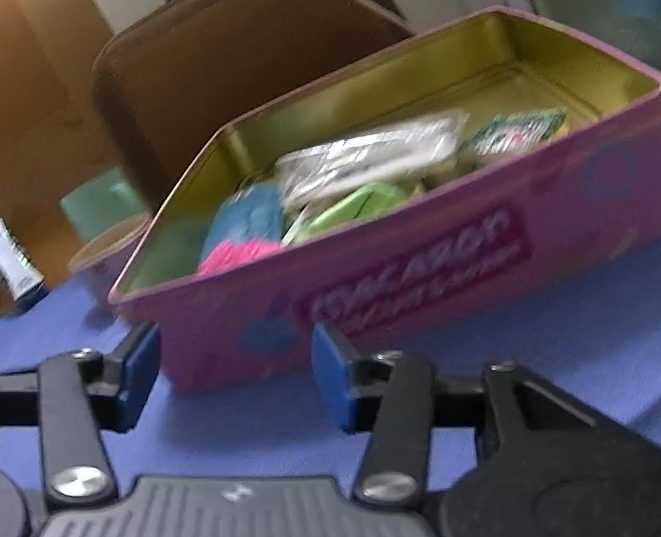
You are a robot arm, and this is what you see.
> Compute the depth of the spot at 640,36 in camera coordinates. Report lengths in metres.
0.406 metres.
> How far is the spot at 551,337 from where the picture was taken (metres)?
0.207 metres.
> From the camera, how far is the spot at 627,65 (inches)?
8.8 inches.
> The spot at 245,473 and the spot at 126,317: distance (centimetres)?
10.1 centimetres.
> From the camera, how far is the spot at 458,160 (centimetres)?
27.7 centimetres.
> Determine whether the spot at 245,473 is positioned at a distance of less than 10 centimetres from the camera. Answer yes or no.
No.
